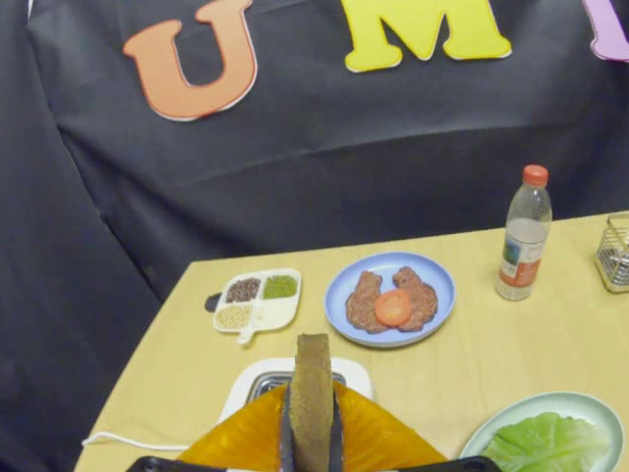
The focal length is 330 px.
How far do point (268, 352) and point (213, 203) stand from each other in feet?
1.468

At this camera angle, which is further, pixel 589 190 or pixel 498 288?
pixel 589 190

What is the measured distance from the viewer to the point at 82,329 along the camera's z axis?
695mm

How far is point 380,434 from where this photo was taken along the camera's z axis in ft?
0.297

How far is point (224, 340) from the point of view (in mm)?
527

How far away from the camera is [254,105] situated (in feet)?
2.132

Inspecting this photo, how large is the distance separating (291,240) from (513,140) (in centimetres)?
60.2

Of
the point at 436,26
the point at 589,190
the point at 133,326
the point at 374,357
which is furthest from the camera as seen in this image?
the point at 133,326

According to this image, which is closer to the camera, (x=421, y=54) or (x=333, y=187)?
(x=421, y=54)

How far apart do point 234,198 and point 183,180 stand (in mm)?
138

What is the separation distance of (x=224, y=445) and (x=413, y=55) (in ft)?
2.395

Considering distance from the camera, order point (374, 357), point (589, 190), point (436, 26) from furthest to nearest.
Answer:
point (589, 190), point (436, 26), point (374, 357)

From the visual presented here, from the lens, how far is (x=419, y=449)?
79 mm

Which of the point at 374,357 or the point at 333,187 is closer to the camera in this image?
the point at 374,357

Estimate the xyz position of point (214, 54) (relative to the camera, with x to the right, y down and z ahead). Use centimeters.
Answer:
(-21.6, -45.1, 58.4)

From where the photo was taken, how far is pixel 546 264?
1.615ft

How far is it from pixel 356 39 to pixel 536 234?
0.537 m

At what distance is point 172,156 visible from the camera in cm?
70.9

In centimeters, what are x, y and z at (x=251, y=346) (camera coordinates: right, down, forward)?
(-10.3, 20.8, 50.5)

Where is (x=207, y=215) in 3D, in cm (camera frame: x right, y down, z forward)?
(-26.4, -6.0, 78.5)

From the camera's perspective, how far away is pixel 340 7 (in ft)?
1.670

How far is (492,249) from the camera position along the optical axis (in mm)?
572

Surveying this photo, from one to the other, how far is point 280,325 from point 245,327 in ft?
0.202
